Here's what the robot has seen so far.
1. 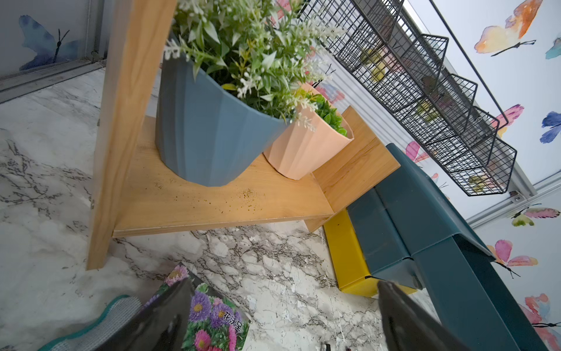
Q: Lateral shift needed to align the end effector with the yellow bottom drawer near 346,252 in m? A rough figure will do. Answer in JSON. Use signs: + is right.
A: {"right_m": 0.13}
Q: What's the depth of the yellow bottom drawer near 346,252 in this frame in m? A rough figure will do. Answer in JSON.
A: {"estimate_m": 0.39}
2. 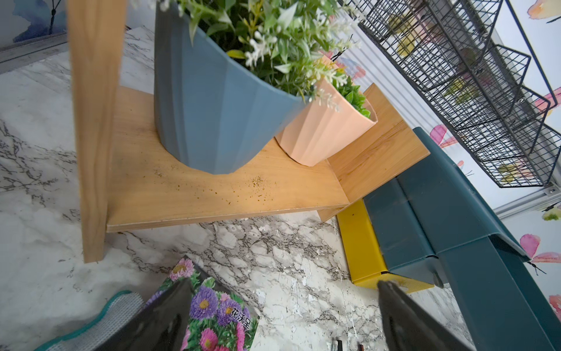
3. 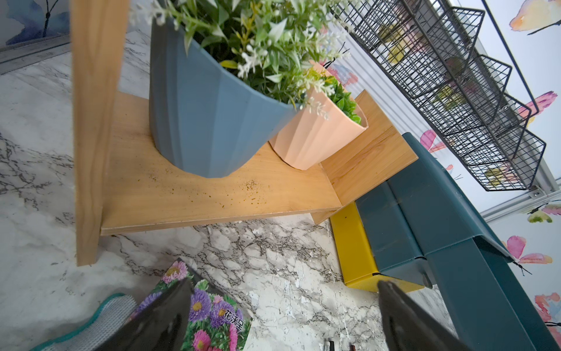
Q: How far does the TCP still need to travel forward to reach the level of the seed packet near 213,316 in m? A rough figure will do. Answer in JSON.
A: {"estimate_m": 0.06}
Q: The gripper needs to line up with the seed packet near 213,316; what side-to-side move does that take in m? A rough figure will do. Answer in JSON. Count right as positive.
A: {"right_m": -0.07}
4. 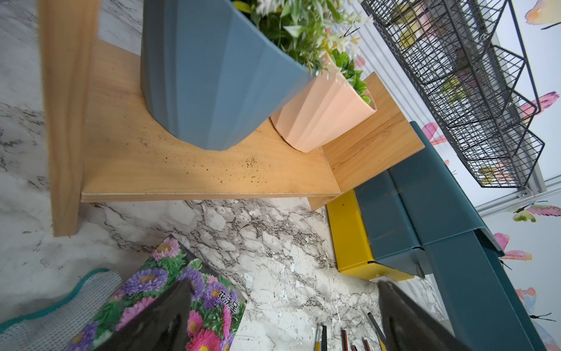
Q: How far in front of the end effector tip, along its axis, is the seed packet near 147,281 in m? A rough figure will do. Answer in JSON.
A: {"estimate_m": 0.05}
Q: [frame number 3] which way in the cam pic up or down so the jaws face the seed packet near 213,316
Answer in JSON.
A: {"estimate": "down"}
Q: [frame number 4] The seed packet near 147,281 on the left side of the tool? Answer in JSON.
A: {"estimate": true}
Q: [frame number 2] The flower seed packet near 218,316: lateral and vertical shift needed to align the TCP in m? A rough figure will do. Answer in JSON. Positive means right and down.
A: {"right_m": -0.07, "down_m": 0.12}
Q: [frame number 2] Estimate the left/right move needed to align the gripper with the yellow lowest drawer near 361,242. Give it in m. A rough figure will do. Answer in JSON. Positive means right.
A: {"right_m": 0.15}
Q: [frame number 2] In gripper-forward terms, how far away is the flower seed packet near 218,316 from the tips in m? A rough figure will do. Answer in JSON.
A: {"estimate_m": 0.06}
